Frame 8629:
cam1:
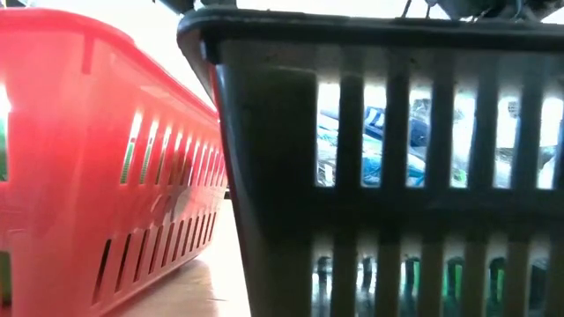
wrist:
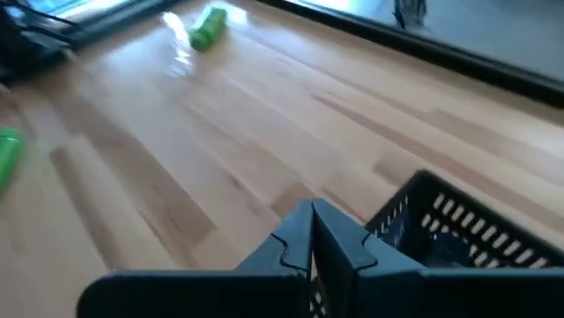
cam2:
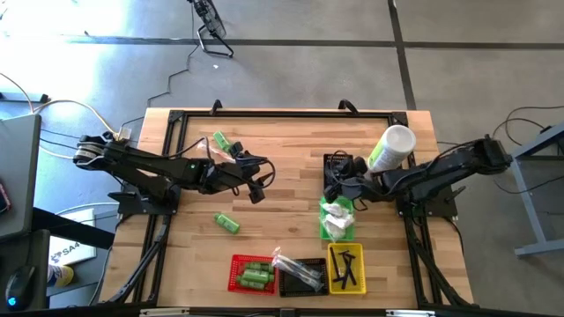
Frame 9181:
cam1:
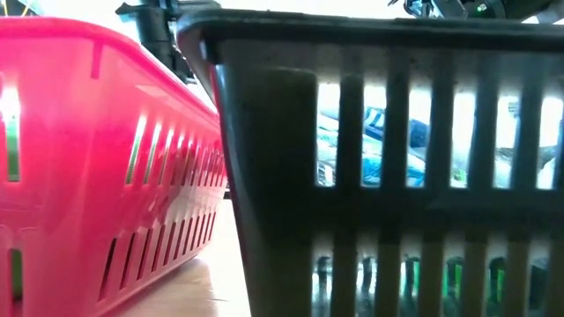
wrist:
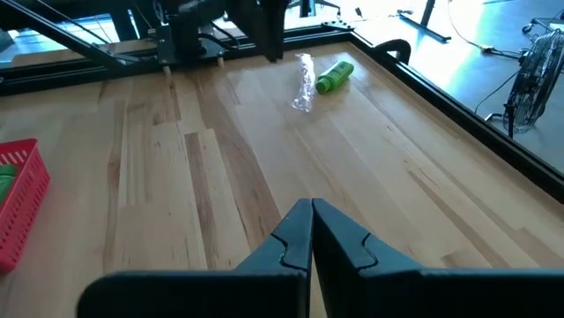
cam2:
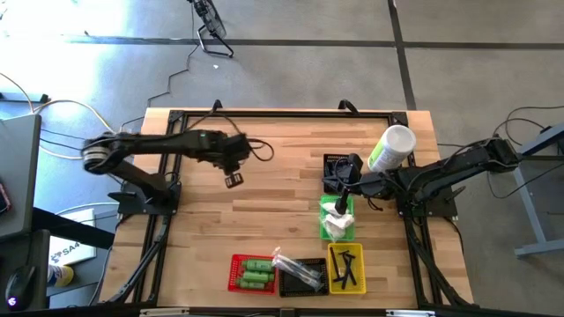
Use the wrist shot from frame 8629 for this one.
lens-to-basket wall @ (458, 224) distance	19.5 centimetres
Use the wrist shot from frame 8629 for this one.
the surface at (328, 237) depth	7.7 centimetres
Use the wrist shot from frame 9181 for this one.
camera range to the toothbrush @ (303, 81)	53.8 centimetres
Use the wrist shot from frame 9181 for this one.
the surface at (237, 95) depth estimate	50.8 centimetres
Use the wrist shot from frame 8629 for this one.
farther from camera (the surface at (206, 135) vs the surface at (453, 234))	the surface at (206, 135)
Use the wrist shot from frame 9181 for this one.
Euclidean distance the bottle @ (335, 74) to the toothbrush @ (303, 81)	6.1 centimetres
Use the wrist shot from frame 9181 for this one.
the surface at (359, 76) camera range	55.8 centimetres
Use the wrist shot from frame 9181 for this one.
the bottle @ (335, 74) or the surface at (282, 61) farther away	the surface at (282, 61)
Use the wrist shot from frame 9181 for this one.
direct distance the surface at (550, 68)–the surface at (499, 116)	43.9 centimetres
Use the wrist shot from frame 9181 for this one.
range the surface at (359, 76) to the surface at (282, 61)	16.2 centimetres
